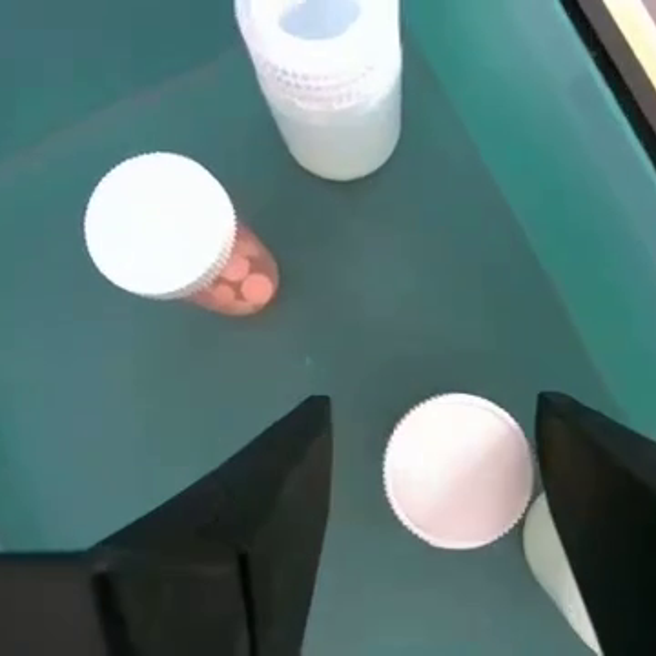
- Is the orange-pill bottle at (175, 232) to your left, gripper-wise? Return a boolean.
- True
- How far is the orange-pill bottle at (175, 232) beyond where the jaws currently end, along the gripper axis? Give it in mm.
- ~12 mm.
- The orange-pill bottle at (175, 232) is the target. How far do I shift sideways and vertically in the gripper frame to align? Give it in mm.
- 50 mm to the left, 33 mm up.
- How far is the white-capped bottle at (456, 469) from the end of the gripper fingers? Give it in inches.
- ~0.4 in.
